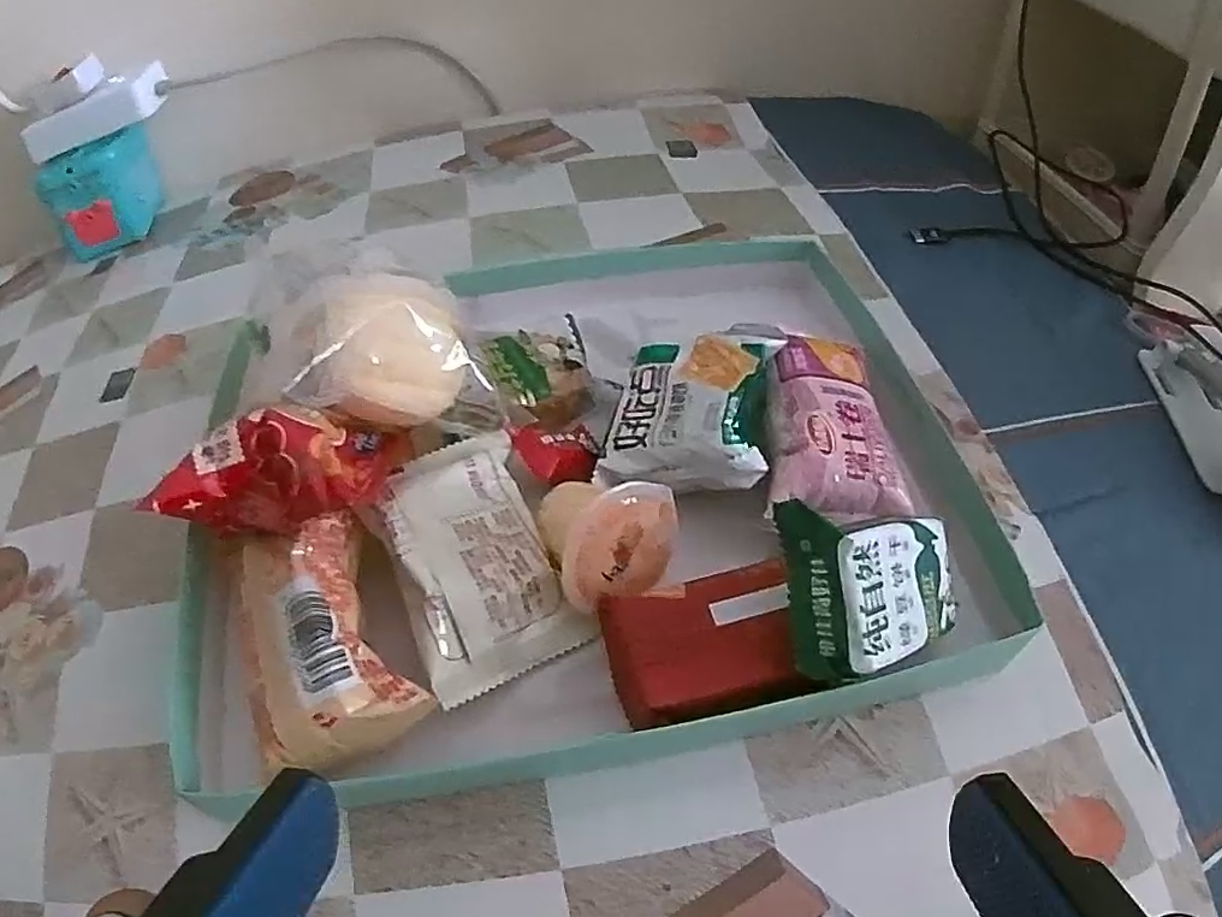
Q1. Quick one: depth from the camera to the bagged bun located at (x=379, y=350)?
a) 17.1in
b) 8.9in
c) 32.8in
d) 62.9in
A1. b) 8.9in

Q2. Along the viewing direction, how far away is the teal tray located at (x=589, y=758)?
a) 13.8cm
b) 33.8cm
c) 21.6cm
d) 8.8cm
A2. c) 21.6cm

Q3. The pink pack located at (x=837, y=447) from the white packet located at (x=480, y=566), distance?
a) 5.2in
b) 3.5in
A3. a) 5.2in

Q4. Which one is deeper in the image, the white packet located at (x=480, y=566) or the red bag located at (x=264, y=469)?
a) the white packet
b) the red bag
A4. a) the white packet

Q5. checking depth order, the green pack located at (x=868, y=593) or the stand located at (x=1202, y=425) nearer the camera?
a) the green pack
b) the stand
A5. a) the green pack

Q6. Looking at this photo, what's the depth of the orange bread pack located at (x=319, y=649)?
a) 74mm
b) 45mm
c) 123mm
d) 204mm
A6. d) 204mm

